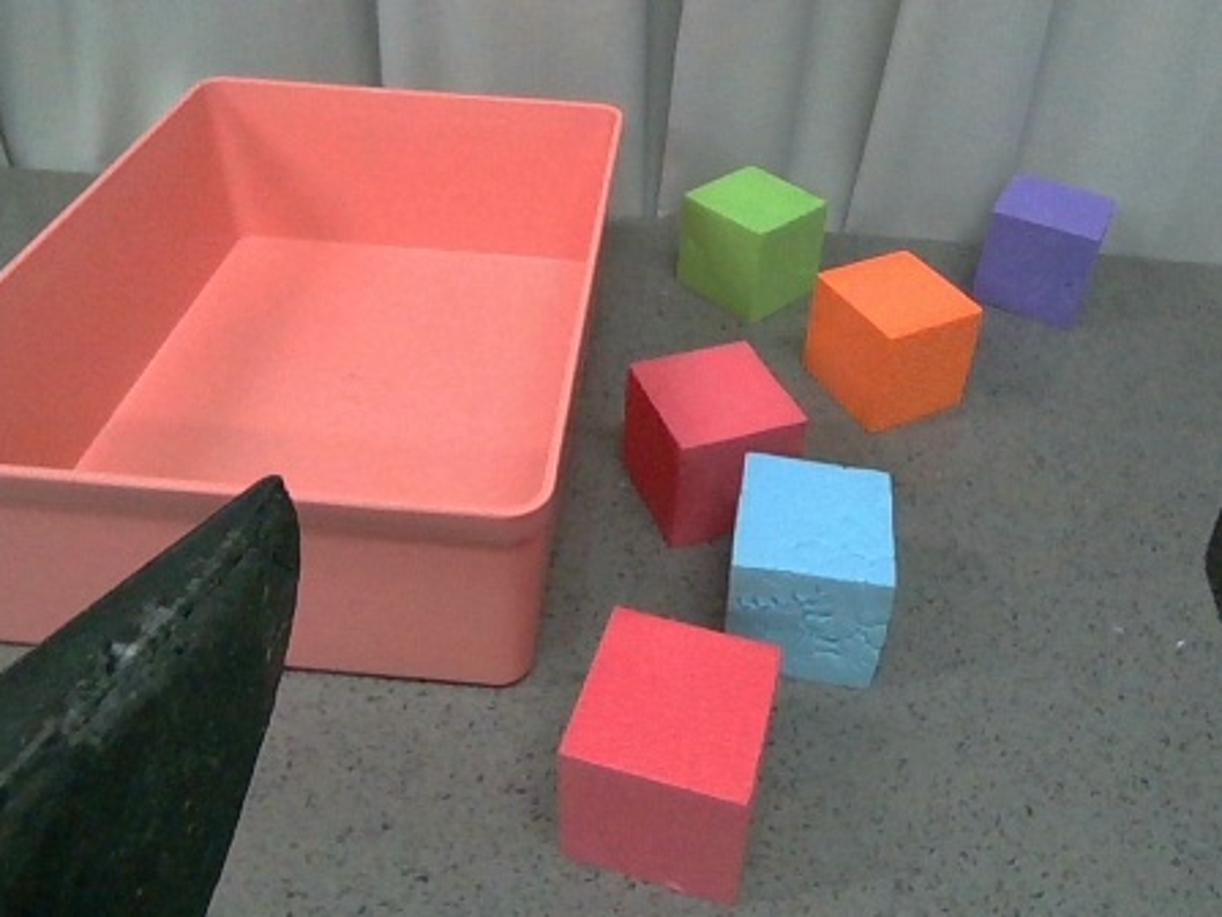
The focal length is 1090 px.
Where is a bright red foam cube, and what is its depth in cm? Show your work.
Position in the image: (666, 727)
Edges: (635, 875), (696, 628)
Apparent size = sqrt((696 - 635)^2 + (875 - 628)^2) = 254 px
Real size ≈ 8.0 cm
Depth = focal length * real size / apparent size = 1090 * 8.0 / 254 = 34.3 cm
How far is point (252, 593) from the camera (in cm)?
8.7
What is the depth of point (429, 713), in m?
0.401
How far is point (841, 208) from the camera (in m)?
0.719
